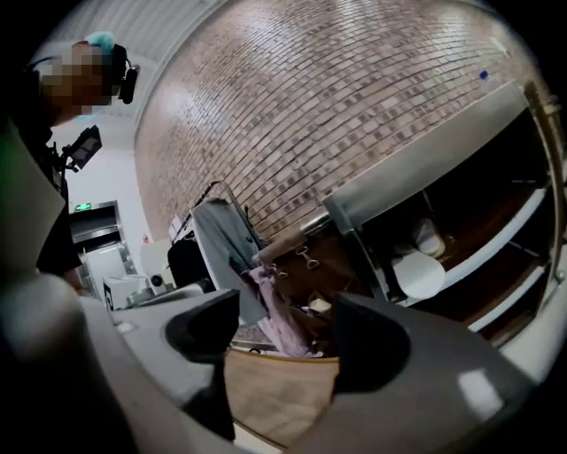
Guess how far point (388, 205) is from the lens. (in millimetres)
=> 201 mm
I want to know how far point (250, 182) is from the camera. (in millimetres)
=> 850 mm
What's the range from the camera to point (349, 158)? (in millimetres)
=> 603 mm
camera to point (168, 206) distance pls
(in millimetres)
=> 1408 mm
